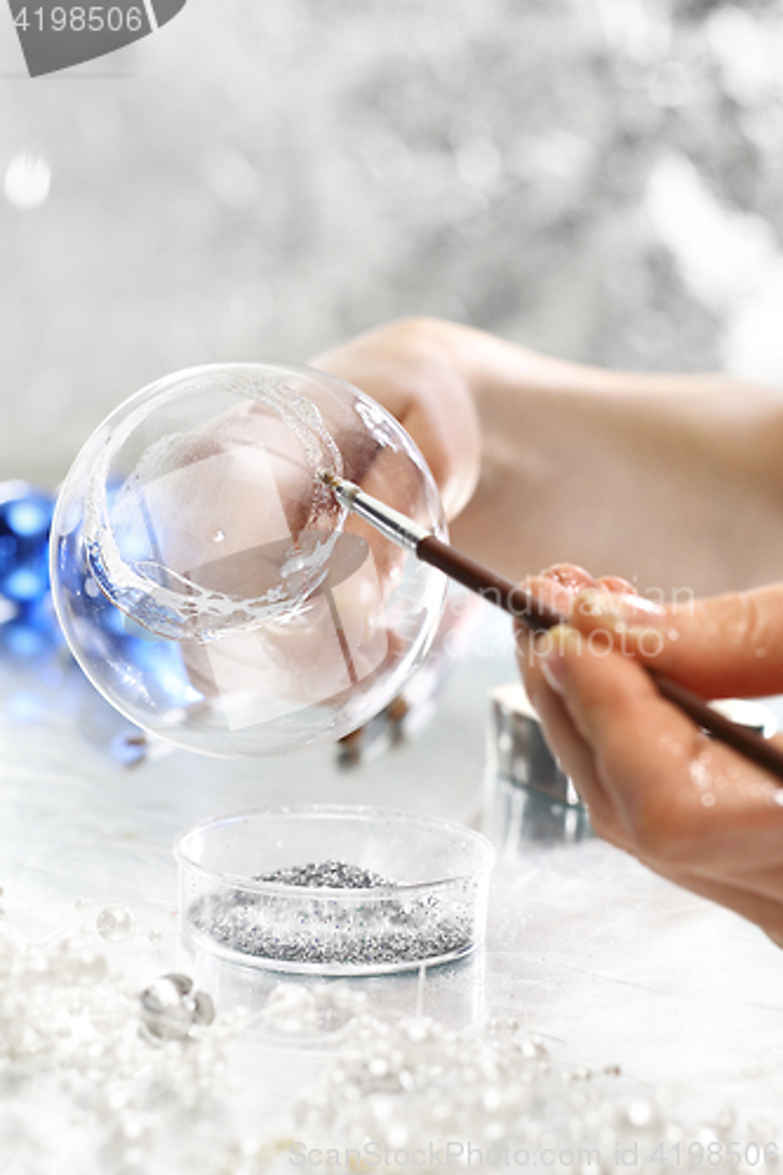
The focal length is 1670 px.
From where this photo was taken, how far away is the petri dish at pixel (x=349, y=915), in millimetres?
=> Close to 329 mm.
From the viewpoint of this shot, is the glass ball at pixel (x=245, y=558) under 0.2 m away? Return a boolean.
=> False
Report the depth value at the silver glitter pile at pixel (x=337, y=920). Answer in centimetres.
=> The silver glitter pile at pixel (x=337, y=920) sits about 32.9 cm away.
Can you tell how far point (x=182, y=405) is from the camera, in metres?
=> 0.322 m or so.
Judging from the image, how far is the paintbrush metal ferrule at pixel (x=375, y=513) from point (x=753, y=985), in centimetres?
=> Somewhere around 12.8 cm.
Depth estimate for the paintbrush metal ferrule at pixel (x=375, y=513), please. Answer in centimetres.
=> That's 31.0 cm.
